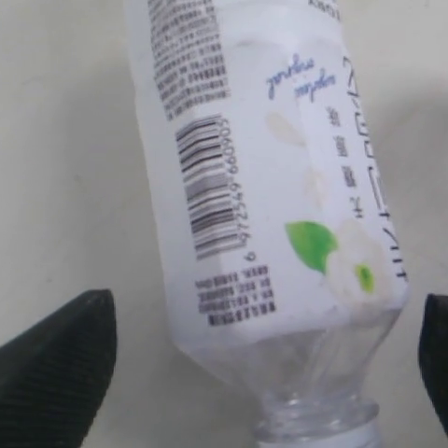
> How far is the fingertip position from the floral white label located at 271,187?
0.039 metres
